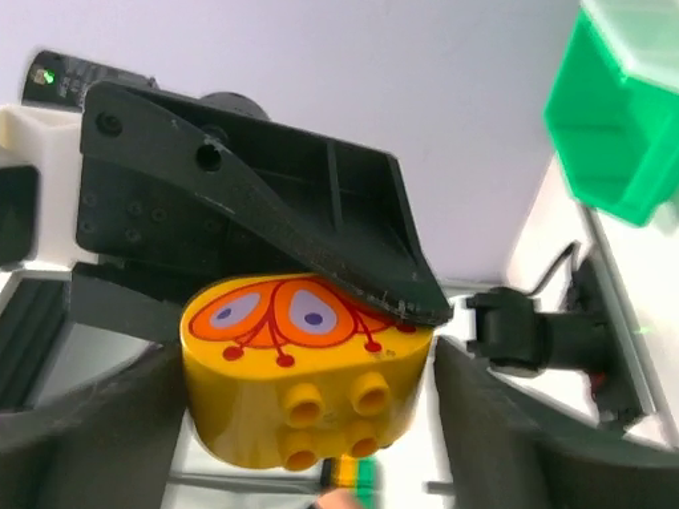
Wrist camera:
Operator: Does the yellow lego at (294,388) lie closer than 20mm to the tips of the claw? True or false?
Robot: false
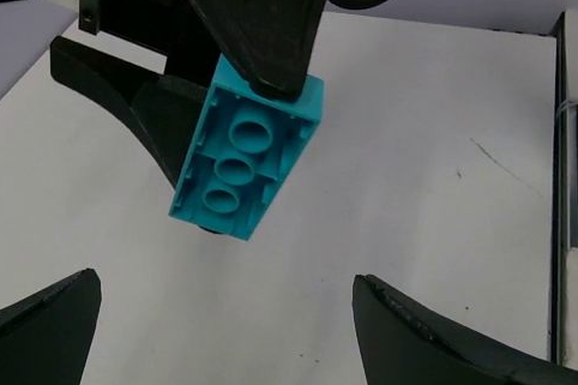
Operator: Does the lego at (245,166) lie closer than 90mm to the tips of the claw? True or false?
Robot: true
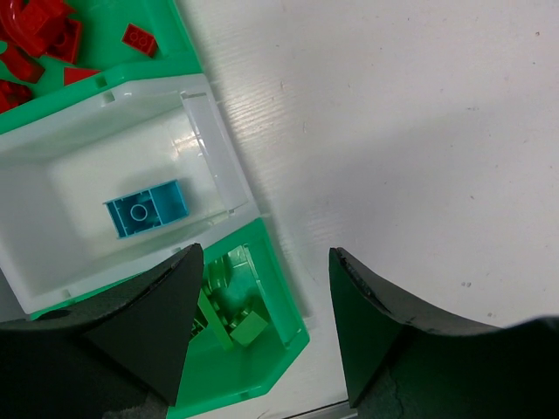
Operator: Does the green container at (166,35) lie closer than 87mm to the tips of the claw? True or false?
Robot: false
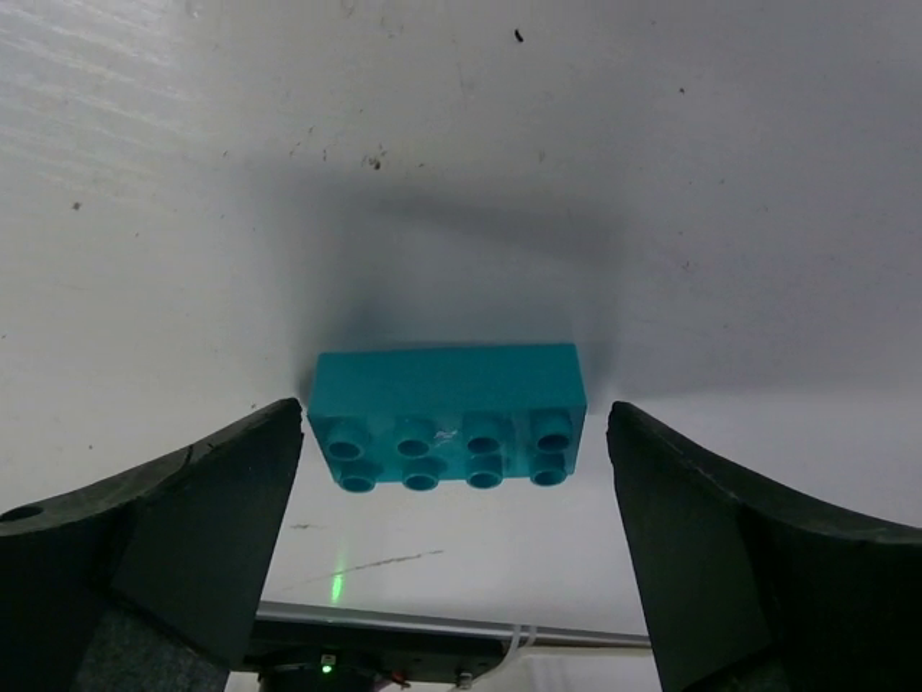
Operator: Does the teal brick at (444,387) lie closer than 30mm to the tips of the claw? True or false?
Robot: true
